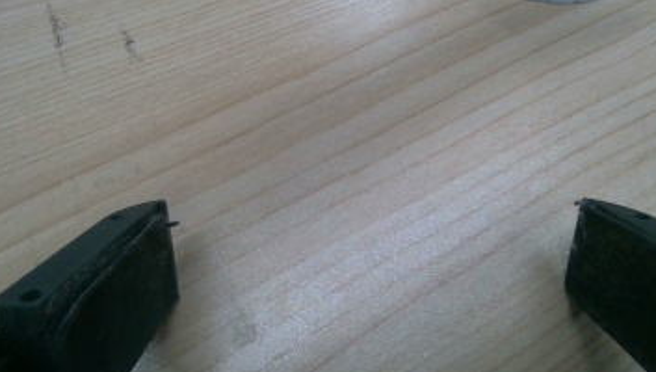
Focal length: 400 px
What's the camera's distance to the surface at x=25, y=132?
Close to 4.6in.

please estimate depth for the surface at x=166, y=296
Approximately 3.3in.

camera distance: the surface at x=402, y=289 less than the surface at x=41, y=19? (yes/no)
yes

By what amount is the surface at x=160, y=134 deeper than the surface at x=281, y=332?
1.0in farther.

